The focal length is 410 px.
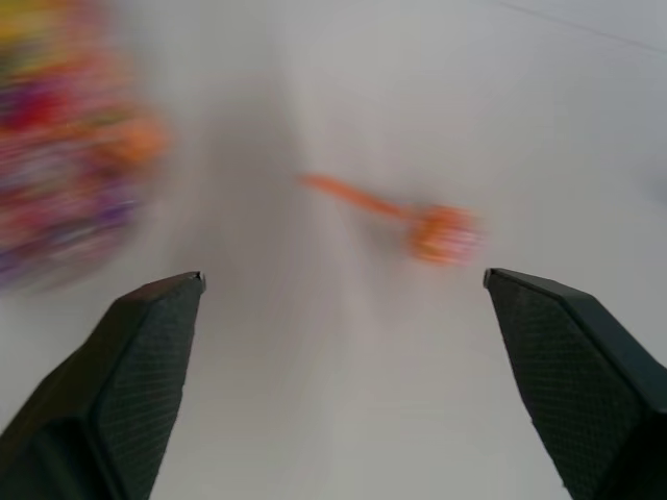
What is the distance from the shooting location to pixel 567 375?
0.070 m

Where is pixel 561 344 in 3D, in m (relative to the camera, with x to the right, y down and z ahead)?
(0.041, 0.017, 0.071)

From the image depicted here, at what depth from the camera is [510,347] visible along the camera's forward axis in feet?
0.303

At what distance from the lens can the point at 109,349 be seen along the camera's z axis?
0.204 ft

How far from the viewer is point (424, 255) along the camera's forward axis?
18.0cm

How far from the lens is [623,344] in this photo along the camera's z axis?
0.209 ft

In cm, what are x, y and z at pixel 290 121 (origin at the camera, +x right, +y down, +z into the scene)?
(-1.9, -6.5, 20.7)

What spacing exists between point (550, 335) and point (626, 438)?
0.80 inches

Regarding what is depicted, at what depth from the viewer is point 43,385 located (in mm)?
61

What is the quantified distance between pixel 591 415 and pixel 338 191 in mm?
146

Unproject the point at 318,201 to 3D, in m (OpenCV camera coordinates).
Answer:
(-0.004, -0.023, 0.193)

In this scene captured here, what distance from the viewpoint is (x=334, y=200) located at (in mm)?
193

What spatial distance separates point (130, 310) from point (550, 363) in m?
0.076

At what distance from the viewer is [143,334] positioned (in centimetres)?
6.7

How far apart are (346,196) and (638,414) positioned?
14.9 centimetres

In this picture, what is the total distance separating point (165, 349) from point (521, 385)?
0.238ft

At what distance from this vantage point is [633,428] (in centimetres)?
5.7
